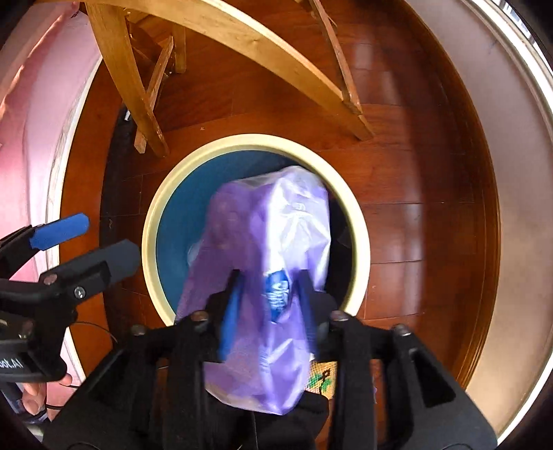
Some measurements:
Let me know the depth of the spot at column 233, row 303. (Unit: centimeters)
approx. 9.0cm
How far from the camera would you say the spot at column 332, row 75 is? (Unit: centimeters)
approx. 45.1cm
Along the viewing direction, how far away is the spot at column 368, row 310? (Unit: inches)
approx. 16.2in
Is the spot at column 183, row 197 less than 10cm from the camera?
no
